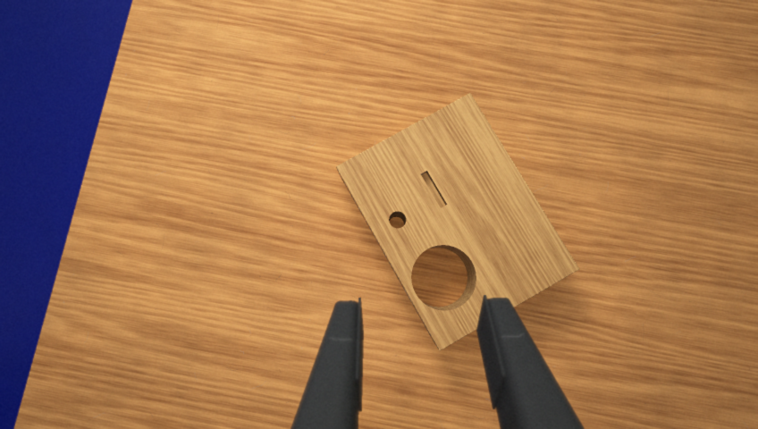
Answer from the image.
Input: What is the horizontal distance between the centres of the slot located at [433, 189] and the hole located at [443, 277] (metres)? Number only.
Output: 0.074
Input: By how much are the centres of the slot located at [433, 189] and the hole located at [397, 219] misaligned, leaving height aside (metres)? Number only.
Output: 0.040
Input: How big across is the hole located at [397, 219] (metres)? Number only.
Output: 0.014
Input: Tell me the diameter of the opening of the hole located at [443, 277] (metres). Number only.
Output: 0.053
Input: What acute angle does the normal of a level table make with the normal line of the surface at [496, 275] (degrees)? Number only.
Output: 0
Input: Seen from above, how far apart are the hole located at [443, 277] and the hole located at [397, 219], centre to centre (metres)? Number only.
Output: 0.061
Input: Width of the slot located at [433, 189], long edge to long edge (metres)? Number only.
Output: 0.006
